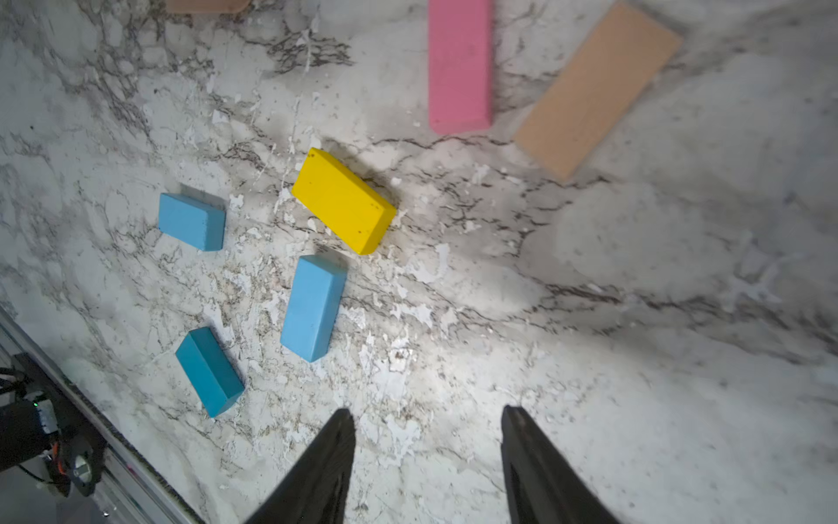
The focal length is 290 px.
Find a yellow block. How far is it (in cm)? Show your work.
Location: (330, 190)
Edges: (323, 222), (359, 178)
Size in pixels = √((359 - 323)² + (222 - 178)²) = 57 px
Real size ≈ 3.2 cm
Distance from the camera = focal length × real size / size in pixels = 290 × 3.2 / 57 = 16.3 cm
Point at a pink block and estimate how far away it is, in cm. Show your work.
Location: (458, 18)
Edges: (429, 67), (491, 67)
Size in pixels = 491 - 429 = 62 px
Real size ≈ 3.0 cm
Distance from the camera = focal length × real size / size in pixels = 290 × 3.0 / 62 = 14.0 cm
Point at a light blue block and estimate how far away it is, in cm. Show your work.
Location: (318, 277)
Edges: (300, 356), (324, 259)
Size in pixels = √((324 - 300)² + (356 - 259)²) = 100 px
Real size ≈ 6.1 cm
Distance from the camera = focal length × real size / size in pixels = 290 × 6.1 / 100 = 17.7 cm
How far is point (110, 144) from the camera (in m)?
0.28
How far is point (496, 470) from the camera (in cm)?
16.2
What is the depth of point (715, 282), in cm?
12.1
